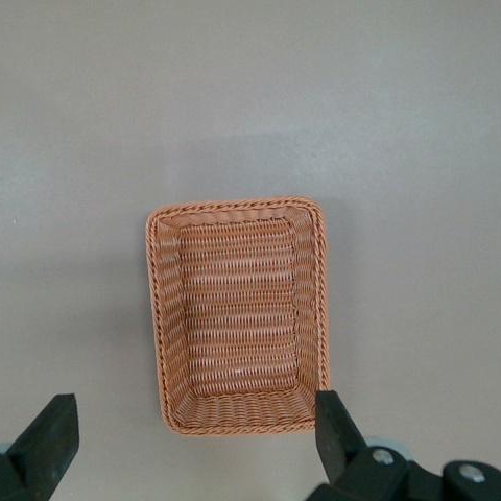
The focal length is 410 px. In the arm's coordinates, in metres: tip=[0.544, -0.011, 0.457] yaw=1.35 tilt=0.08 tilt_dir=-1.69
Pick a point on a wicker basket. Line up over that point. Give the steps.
Wicker basket: pixel (238, 265)
Spot straight below the gripper: (238, 255)
Error right in the image ≈ 0.000 m
Error up in the image ≈ -0.015 m
Image right, in the arm's axes = (cos(yaw), sin(yaw)) = (cos(1.35), sin(1.35)) = (0.219, 0.976)
Image up, in the arm's axes = (-sin(yaw), cos(yaw)) = (-0.976, 0.219)
Move = error right * image right + error up * image up = 0.000 * (0.219, 0.976) + (-0.015) * (-0.976, 0.219) = (0.015, -0.003) m
Goal = tip + move = (0.544, -0.011) + (0.015, -0.003) = (0.559, -0.014) m
Distance to move = sqrt(0.015^2 + (-0.003)^2) = 0.015 m
Already lined up (within 0.02 m)? 0.015 < 0.02, so yes
